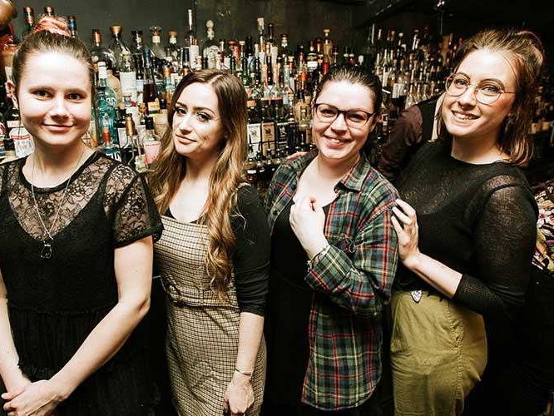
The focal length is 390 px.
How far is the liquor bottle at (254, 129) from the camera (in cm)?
233.2
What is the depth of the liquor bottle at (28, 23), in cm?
201.7
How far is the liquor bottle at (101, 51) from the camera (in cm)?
226.8
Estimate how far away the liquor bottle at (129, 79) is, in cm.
210.2
